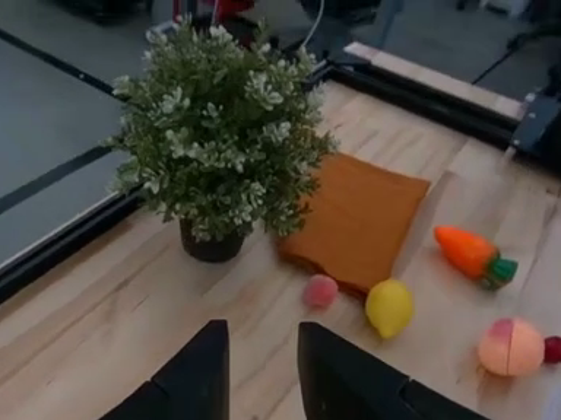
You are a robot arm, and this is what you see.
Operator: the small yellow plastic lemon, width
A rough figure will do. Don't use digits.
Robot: four centimetres
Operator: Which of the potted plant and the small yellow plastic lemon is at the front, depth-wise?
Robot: the potted plant
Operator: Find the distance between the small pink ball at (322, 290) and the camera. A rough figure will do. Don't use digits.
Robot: forty-six centimetres
